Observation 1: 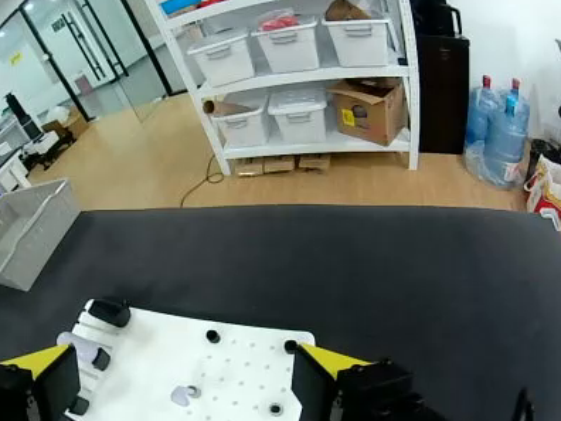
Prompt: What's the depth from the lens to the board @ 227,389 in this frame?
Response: 23.5 centimetres.

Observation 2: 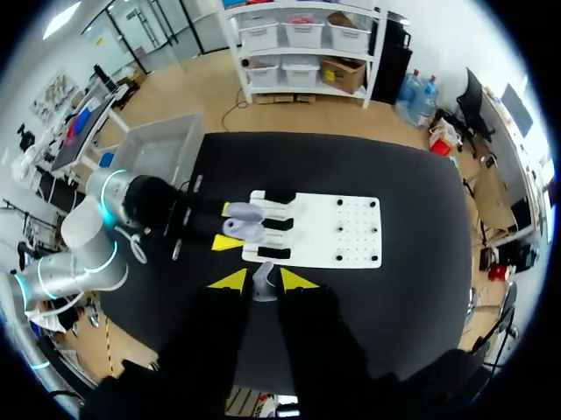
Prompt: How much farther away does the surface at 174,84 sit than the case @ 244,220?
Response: 189.4 centimetres.

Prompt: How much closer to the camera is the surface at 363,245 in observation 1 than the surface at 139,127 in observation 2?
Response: 15.7 centimetres.

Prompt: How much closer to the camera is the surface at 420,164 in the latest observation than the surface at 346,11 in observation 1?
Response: 83.4 centimetres.

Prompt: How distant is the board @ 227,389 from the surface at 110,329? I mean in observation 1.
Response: 16.8 centimetres.

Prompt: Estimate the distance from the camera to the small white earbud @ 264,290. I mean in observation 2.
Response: 9.5 centimetres.

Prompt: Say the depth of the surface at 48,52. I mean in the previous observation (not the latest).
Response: 277.7 centimetres.

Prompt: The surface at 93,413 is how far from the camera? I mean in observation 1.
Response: 21.3 centimetres.

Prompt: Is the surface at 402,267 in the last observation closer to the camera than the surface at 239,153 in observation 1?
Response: Yes.

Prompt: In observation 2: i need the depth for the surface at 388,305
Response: 29.1 centimetres.

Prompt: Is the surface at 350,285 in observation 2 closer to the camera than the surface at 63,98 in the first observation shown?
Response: Yes.

